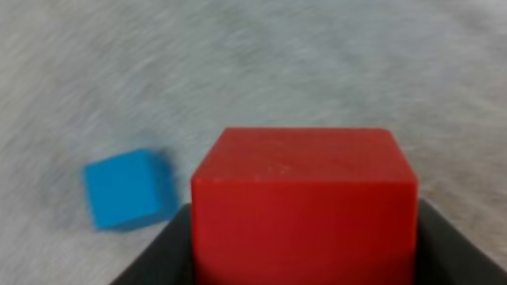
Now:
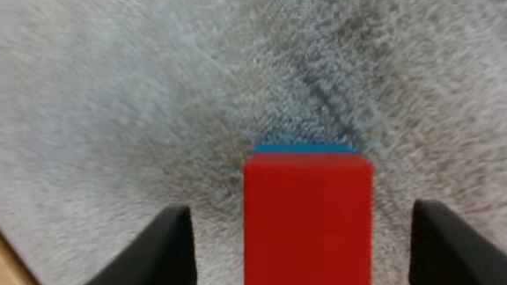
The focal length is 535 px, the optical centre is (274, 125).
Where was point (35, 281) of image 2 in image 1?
out of view
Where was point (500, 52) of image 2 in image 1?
[243, 74]
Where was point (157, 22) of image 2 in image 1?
[32, 118]
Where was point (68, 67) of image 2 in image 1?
out of view
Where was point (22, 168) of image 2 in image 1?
out of view
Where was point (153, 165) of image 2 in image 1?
[43, 212]
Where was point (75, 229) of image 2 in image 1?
[0, 271]
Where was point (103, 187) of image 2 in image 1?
[14, 237]
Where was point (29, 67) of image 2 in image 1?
out of view
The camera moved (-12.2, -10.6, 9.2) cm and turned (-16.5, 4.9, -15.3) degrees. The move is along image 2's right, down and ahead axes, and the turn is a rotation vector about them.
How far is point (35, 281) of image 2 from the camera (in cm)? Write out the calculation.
Same point in image 1: out of view, so can't triangulate
Estimated depth: about 25.1 cm
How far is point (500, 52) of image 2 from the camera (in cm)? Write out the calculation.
Same point in image 1: (243, 74)
Lens distortion: small
Without the rotation = (243, 74) rotated by (16.5, -4.9, 15.3) degrees = (230, -103)
Disparity in x = 230 - 500 = -270 px
Pixels from centre = 230 - 274 = -44 px
Depth = (focal length * move right - pixels from centre * move ahead) / disparity = (535 * (-12.2) - (-44) * 9.2) / (-270) = (-6527 - (-404.8)) / (-270) = -6122.2 / (-270) = 22.7 cm
